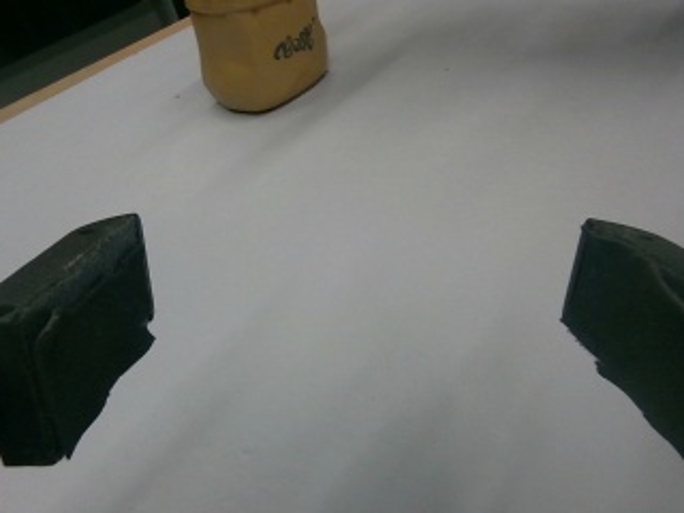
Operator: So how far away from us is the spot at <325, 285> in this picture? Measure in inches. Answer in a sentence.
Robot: In camera coordinates, the spot at <325, 285> has a depth of 7.2 inches.
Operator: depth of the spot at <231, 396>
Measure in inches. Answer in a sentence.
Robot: From the look of it, the spot at <231, 396> is 6.0 inches from the camera.
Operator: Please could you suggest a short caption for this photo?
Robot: Open gripper above a pale tabletop
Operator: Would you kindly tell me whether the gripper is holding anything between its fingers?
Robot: No, nothing is between them.
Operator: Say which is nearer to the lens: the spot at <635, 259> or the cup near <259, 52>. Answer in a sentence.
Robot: In this photo, of the spot at <635, 259> and the cup near <259, 52>, the one closer to the camera is the spot at <635, 259>.
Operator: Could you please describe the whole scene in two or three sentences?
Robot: A mostly empty, pale surface fills the view, with two dark gripper fingers reaching in from the left and right sides. Near the top left stands a yellowish-brown, container-like object with dark writing on it, cut off by the top of the photo. Beyond the light brown edge of the surface, the top-left corner is dark.
